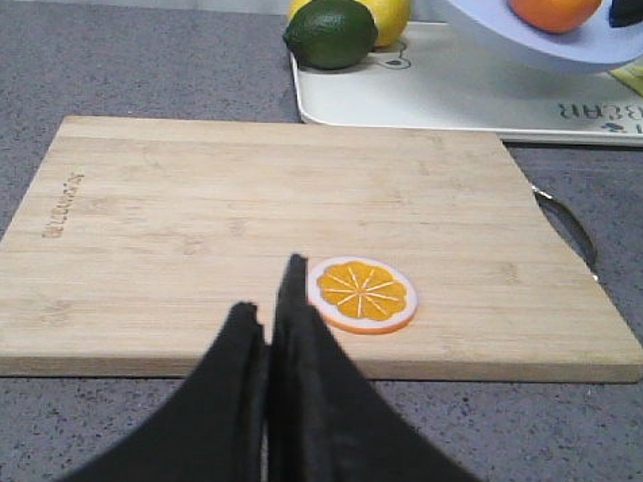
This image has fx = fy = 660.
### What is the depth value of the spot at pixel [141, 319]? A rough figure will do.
320 mm

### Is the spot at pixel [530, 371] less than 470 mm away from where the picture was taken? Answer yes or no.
yes

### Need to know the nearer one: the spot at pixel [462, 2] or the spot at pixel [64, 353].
the spot at pixel [64, 353]

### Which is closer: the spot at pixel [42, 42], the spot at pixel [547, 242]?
the spot at pixel [547, 242]

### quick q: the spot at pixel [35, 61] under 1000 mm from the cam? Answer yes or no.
yes

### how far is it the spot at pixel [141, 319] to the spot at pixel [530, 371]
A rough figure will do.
188 mm

